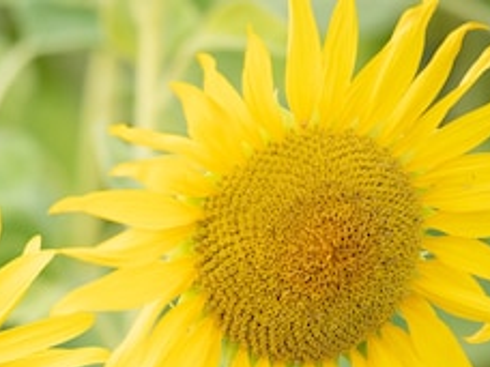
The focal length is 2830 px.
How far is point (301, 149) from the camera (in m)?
1.018
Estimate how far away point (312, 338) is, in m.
1.029
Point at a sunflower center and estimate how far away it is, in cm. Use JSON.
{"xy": [310, 245], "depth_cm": 101.5}
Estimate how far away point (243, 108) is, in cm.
101.0
